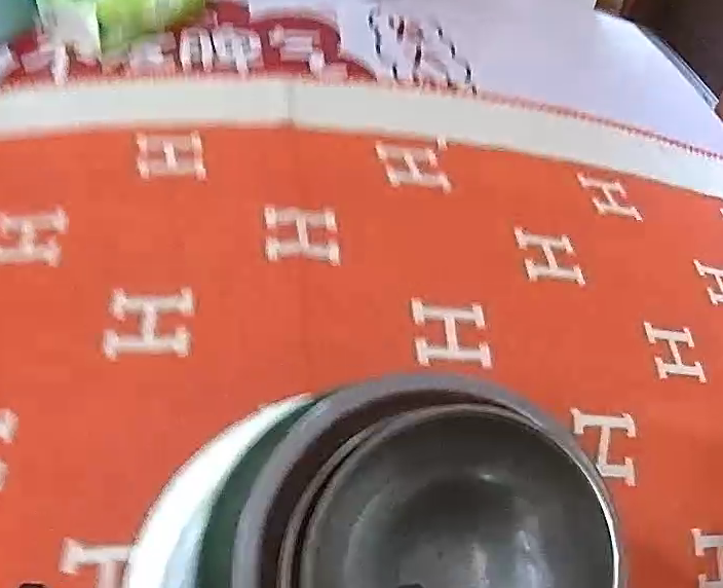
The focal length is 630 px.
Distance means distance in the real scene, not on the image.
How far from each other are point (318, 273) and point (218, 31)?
1.053 feet

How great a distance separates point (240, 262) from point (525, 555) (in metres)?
0.241

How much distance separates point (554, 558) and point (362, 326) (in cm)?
18.8

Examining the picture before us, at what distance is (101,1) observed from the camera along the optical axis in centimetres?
47.8

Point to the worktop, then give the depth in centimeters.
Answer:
(219,277), 36.6 centimeters

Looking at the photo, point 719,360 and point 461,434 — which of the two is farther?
point 719,360

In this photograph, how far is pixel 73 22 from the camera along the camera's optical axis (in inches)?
19.68

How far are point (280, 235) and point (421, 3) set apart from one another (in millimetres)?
445

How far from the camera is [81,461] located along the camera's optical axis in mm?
277

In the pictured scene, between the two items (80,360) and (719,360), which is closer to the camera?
(80,360)

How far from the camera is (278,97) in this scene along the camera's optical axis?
500mm

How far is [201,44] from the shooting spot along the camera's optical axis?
21.38 inches

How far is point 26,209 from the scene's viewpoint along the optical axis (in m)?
0.377

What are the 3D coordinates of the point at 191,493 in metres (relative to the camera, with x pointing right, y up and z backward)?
(-0.074, -0.088, -0.262)

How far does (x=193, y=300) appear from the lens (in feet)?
1.154

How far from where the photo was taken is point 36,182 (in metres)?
0.394

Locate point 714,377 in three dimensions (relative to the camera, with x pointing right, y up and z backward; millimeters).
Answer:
(261, -44, -410)
